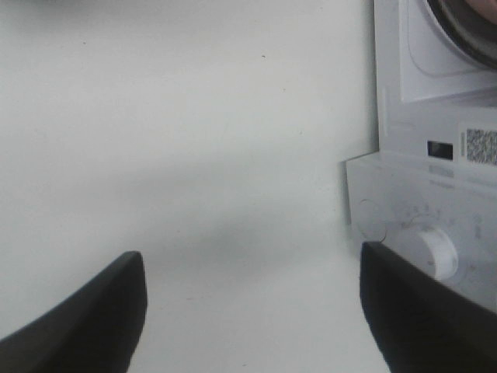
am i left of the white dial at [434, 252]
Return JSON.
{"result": true}
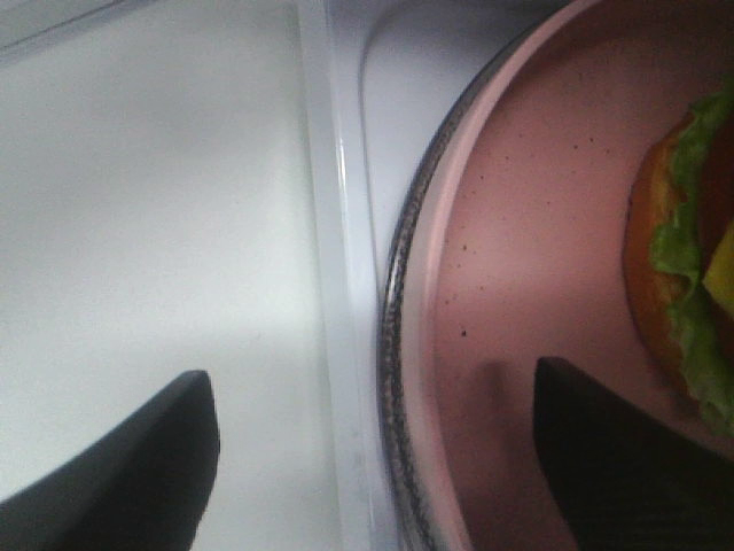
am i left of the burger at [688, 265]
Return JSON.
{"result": true}
